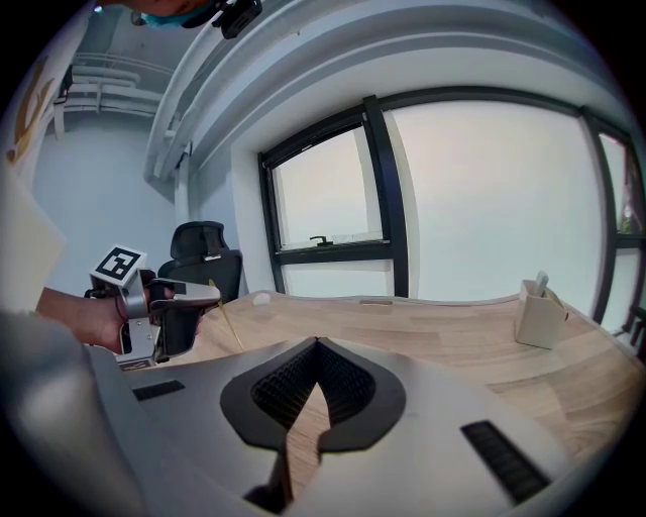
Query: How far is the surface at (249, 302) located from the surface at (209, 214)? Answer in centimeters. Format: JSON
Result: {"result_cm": 92.1}
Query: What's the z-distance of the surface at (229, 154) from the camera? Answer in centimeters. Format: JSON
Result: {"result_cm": 82.6}
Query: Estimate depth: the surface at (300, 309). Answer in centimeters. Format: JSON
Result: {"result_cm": 54.2}
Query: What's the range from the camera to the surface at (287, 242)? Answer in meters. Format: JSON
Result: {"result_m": 1.128}
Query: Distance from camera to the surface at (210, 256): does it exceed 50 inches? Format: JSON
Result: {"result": false}
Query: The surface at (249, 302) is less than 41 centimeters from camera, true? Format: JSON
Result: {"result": false}
